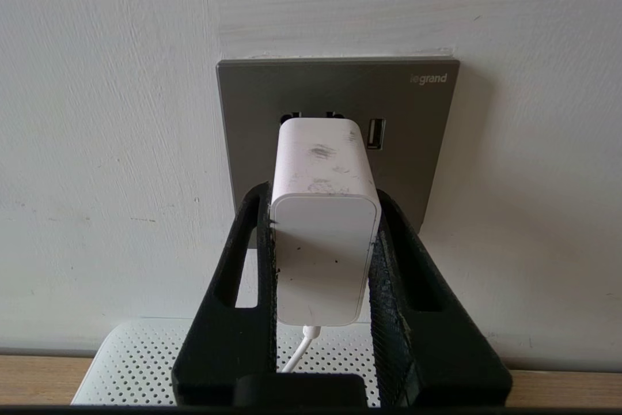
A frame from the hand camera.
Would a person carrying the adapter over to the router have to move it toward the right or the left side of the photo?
Left.
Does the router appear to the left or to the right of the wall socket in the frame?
Left.
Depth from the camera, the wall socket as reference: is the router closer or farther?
Farther.
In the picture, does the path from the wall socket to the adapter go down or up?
Down.
